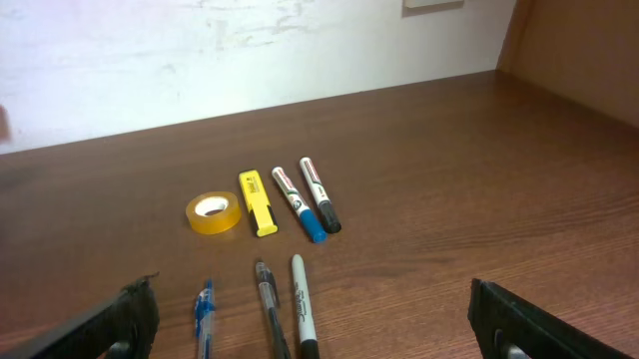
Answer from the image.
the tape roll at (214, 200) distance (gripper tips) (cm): 30.0
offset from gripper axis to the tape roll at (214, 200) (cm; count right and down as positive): -11.9, 10.6
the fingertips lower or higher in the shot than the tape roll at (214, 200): lower
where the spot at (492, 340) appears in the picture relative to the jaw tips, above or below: below
